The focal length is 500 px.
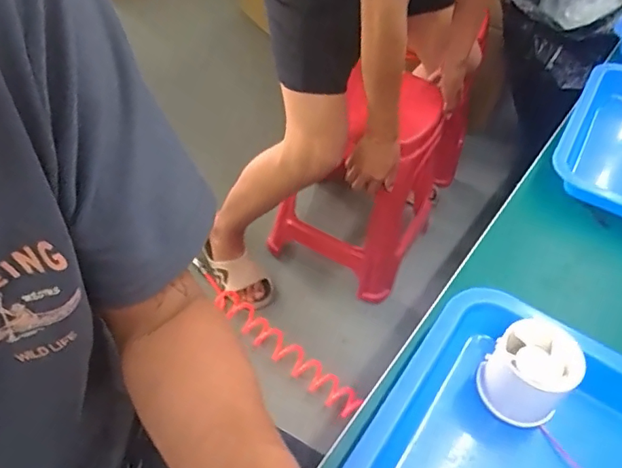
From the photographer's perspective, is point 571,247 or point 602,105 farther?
point 602,105

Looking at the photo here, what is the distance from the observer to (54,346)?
271 millimetres

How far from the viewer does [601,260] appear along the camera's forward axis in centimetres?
50.7

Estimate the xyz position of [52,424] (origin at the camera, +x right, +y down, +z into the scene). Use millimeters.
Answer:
(-157, 115, 305)

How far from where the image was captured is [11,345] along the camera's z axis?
26.5 centimetres

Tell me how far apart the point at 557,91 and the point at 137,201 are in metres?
1.404

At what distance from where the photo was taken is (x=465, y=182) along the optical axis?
1.796m

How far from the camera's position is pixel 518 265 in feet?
1.828

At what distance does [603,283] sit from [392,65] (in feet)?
1.520

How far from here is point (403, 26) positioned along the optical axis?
0.735m

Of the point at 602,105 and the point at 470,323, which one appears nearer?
the point at 470,323

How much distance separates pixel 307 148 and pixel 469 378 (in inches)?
22.84

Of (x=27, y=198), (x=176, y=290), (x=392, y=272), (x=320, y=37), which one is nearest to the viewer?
(x=27, y=198)

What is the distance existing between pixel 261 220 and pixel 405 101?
0.507m

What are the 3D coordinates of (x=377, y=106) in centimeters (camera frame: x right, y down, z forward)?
(11.8, -22.4, 87.4)

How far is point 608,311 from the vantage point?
53.5cm

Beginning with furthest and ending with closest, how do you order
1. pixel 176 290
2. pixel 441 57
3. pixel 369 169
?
1. pixel 441 57
2. pixel 369 169
3. pixel 176 290

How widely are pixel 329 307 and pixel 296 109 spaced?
2.076ft

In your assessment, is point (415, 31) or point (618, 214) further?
point (415, 31)

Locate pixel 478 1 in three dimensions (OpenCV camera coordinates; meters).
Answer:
(0.353, -0.489, 1.044)

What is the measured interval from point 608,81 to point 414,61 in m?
0.675

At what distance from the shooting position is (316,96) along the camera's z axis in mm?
843

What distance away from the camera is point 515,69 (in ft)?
4.772
